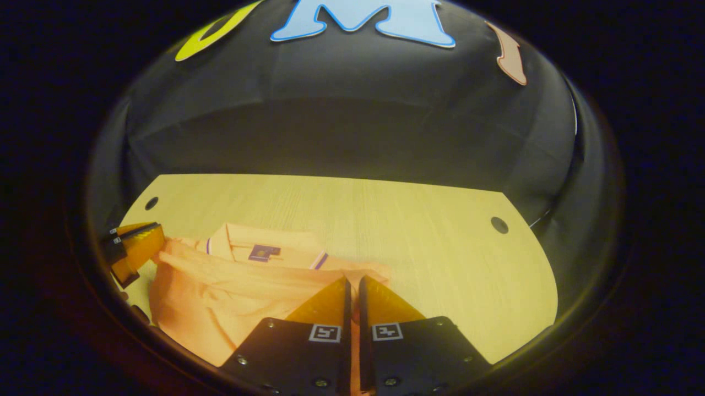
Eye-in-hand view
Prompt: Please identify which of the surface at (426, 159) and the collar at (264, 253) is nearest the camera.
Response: the collar at (264, 253)

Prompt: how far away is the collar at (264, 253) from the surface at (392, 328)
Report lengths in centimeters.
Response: 19.1 centimeters

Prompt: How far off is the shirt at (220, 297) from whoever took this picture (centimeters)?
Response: 13.8 centimeters

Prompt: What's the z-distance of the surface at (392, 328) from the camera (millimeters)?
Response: 63 millimeters

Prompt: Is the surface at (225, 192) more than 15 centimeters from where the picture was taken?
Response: yes

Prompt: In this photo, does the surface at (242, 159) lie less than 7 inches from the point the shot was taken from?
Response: no

